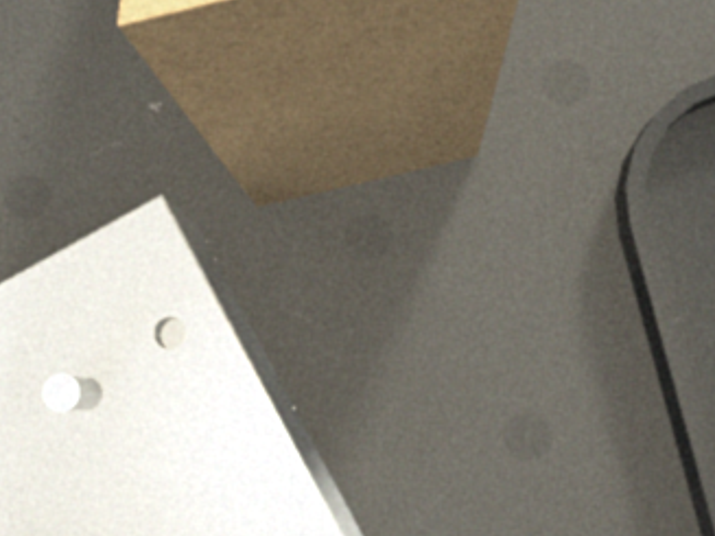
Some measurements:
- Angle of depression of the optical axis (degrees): 83°
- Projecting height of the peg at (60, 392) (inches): 0.6 inches
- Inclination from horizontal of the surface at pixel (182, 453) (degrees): 0°
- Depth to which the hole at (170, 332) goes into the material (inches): 0.3 inches
